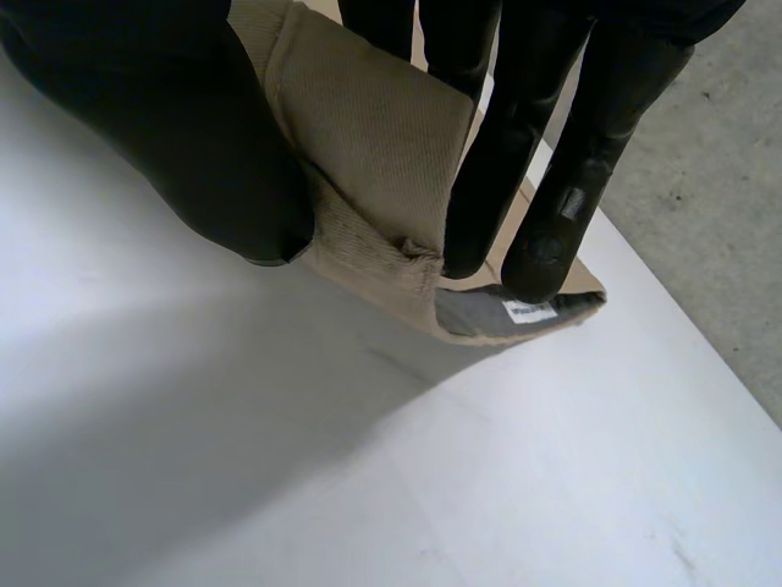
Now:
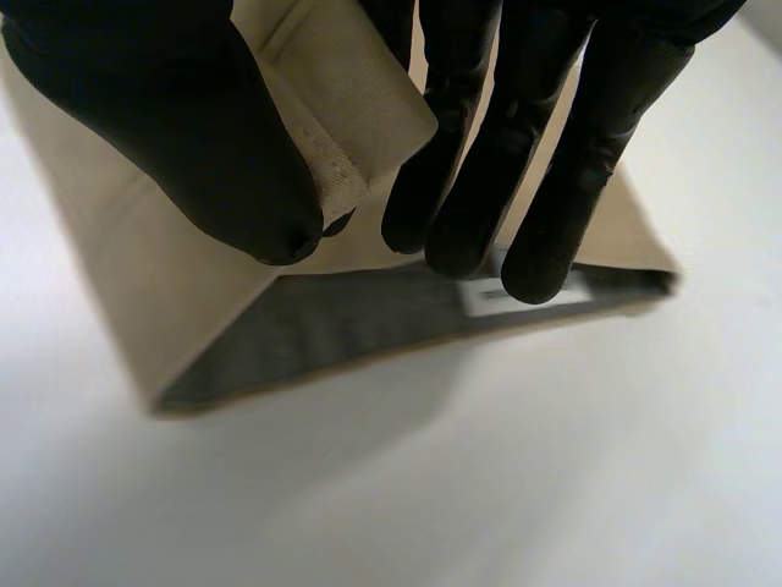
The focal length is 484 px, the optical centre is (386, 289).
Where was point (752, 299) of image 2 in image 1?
[636, 528]
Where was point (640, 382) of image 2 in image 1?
out of view
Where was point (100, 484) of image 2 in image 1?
out of view
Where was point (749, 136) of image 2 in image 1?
[613, 324]
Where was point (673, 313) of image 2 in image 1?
[568, 570]
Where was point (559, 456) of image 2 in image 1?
out of view
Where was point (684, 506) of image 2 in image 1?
out of view
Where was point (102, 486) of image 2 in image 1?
out of view
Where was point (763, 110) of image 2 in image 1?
[620, 296]
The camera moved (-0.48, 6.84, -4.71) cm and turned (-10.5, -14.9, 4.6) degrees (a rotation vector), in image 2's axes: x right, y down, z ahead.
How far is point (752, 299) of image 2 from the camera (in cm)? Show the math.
Same point in image 1: (636, 528)
Lens distortion: small
Corrected for the turn = (636, 528) rotated by (10.5, 14.9, -4.6) degrees = (815, 432)
Shift in y = 432 - 299 = 133 px
Pixels from centre = 432 - 289 = 143 px
Depth = (focal length * move down - pixels from centre * move ahead) / shift = (484 * 6.84 - 143 * (-4.71)) / 133 = (3310.56 - (-673.53)) / 133 = 3984.09 / 133 = 30.0 cm
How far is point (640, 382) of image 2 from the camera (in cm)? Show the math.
Same point in image 1: out of view, so can't triangulate
Estimated depth ~ 22.8 cm
